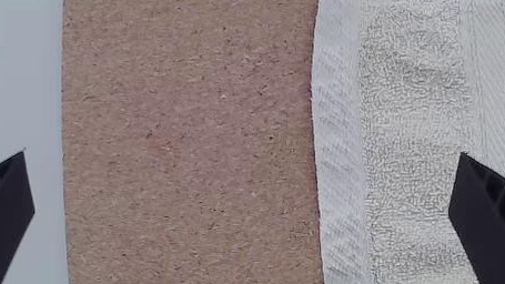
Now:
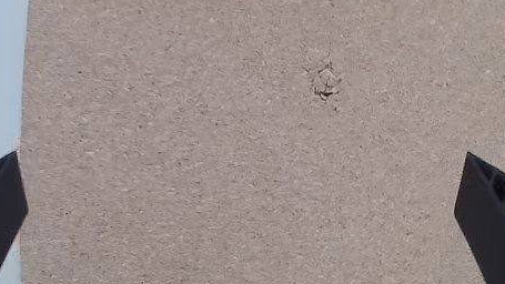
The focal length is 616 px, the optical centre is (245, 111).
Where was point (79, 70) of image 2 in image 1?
[123, 253]
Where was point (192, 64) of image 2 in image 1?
[238, 242]
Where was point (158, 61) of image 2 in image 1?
[202, 241]
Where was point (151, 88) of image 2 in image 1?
[198, 268]
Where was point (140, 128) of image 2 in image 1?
out of view
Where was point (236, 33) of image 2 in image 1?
[281, 206]
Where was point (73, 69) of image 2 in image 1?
[118, 252]
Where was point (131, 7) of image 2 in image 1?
[169, 187]
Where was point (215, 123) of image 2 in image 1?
out of view
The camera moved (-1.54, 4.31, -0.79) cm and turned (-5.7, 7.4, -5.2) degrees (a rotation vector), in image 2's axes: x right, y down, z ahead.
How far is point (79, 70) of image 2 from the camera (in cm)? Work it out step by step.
Match in image 1: (123, 253)
Lens distortion: too large to triangulate
Depth ≈ 23.4 cm
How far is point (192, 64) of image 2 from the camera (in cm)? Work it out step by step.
Match in image 1: (238, 242)
Lens distortion: small
Without the rotation = (238, 242) rotated by (5.7, -7.4, 5.2) degrees = (150, 175)
Parallax in y = 175 - 64 = 111 px
Pixels from centre = 175 - 111 = 64 px
Depth = (focal length × move down - pixels from centre × move ahead) / parallax = (616 × 4.31 - 64 × (-0.79)) / 111 = (2654.96 - (-50.56)) / 111 = 2705.52 / 111 = 24.4 cm
